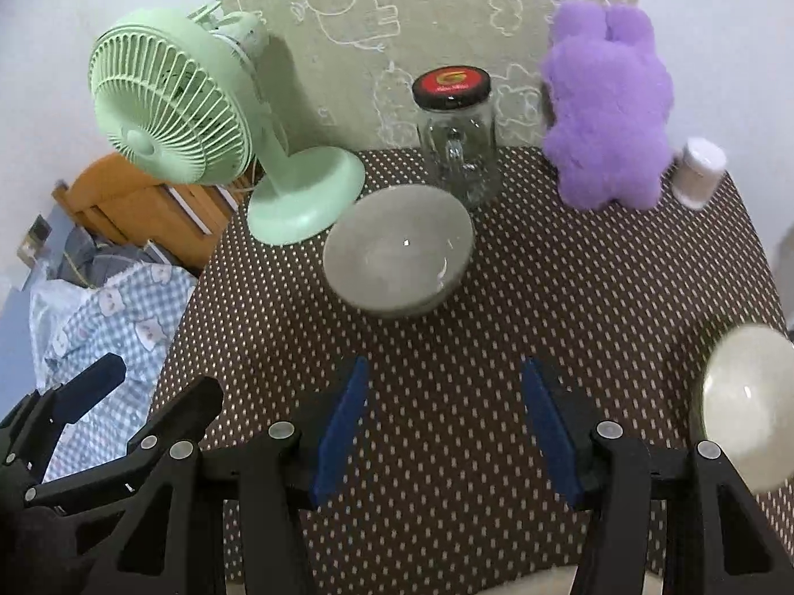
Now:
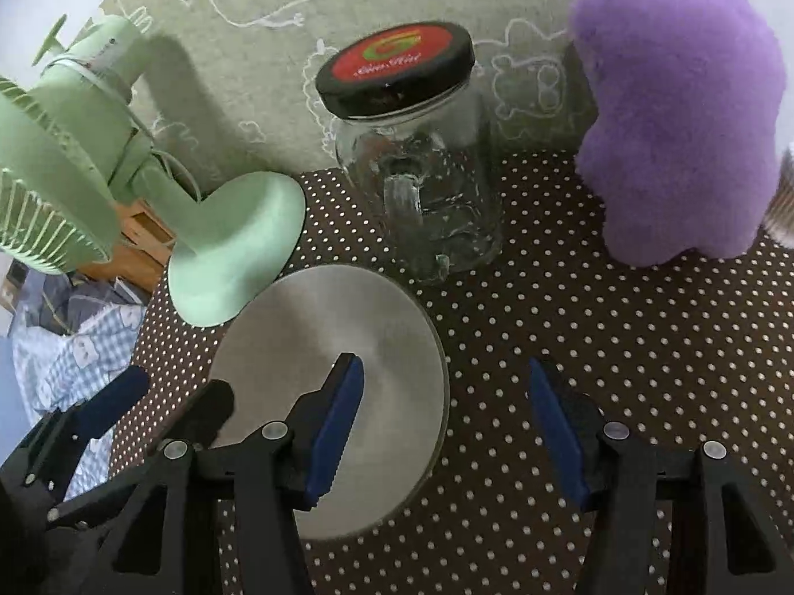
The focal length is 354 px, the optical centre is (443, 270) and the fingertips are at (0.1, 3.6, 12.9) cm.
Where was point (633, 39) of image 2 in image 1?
[580, 79]
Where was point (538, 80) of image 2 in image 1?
[525, 101]
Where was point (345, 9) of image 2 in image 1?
[411, 46]
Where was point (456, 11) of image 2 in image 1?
[479, 56]
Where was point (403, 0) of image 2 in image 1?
[449, 46]
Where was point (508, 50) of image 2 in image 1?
[508, 82]
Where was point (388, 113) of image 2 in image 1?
[447, 110]
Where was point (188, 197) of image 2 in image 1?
[282, 152]
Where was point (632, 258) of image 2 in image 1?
[576, 204]
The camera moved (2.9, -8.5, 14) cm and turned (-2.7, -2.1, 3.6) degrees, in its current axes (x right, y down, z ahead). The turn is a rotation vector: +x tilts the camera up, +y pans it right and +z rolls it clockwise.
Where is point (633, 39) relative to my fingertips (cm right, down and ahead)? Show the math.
Match in image 1: (580, 79)
Lens distortion: too large to triangulate
Depth ≈ 12.1 cm
Right of the camera ≈ 8.9 cm
Down from the camera ≈ -10.8 cm
From the fingertips = (right, down, depth) - fingertips = (8.9, -10.8, 12.1) - (0.1, 3.6, 12.9) = (8.8, -14.4, -0.8) cm
Would closing now pinch that exact spot? no
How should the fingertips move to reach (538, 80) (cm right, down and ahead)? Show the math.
Match in image 1: (525, 101)
Lens distortion: too large to triangulate
Depth ≈ 22.6 cm
Right of the camera ≈ 7.0 cm
Down from the camera ≈ -14.0 cm
From the fingertips = (right, down, depth) - fingertips = (7.0, -14.0, 22.6) - (0.1, 3.6, 12.9) = (6.9, -17.6, 9.7) cm
Would closing now pinch that exact spot? no
